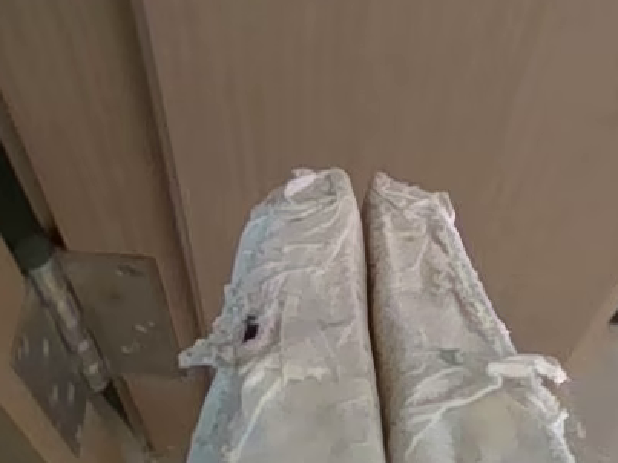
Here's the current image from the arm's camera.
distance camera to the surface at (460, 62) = 11.0 in
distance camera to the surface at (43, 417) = 18.4 in
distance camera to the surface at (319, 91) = 11.5 in
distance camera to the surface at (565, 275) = 15.2 in
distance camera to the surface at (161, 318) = 18.7 in
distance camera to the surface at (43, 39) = 11.7 in
